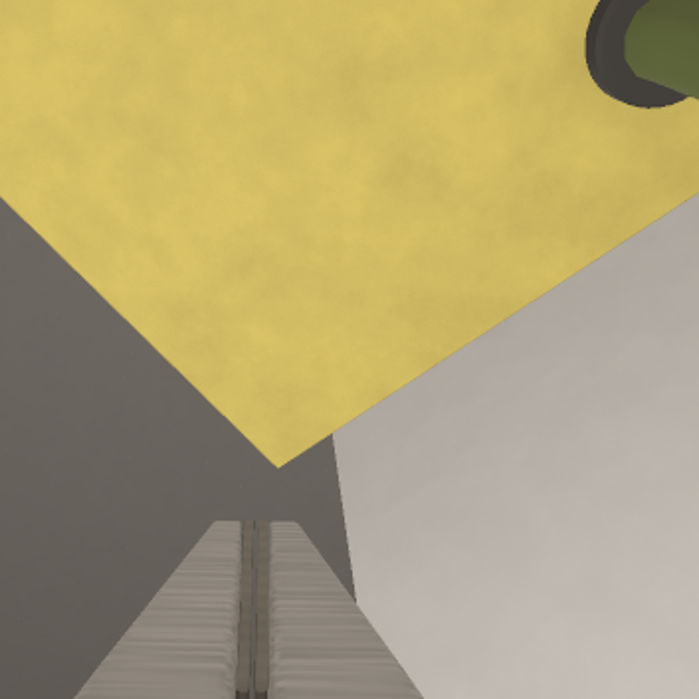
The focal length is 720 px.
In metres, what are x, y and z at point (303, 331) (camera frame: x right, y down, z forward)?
(-0.037, -0.015, 0.571)

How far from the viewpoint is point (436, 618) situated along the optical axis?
1.896ft

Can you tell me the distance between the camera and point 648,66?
0.448m

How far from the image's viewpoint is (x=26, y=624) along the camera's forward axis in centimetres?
194.3

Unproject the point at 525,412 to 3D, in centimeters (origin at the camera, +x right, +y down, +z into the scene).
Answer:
(16.0, 5.8, 68.4)

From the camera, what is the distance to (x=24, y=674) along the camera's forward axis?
2038mm

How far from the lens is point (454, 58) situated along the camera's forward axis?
19.03 inches

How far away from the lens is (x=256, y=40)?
1.517 ft

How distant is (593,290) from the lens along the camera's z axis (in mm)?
753

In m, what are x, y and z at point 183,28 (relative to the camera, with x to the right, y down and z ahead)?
(-0.109, -0.210, 0.453)

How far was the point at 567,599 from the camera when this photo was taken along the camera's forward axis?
0.524 metres

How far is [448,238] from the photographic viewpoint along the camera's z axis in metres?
0.546
